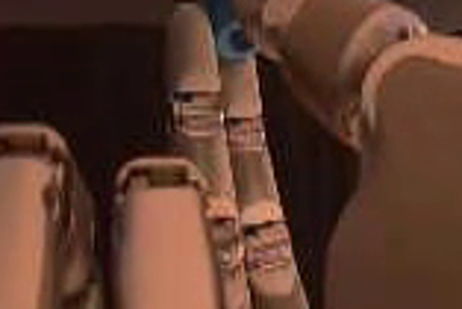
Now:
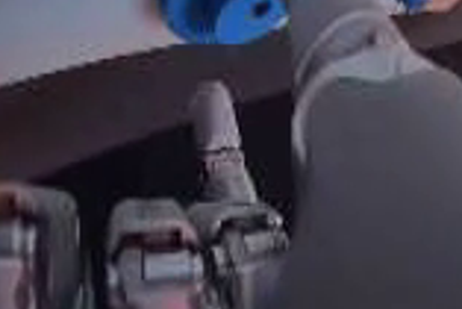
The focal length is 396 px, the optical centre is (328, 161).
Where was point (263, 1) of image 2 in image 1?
out of view
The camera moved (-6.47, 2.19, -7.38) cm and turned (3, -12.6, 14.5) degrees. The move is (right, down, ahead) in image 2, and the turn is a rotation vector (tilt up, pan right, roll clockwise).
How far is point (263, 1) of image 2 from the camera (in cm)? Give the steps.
Same point in image 1: out of view, so can't triangulate
Estimated depth ≈ 12.9 cm
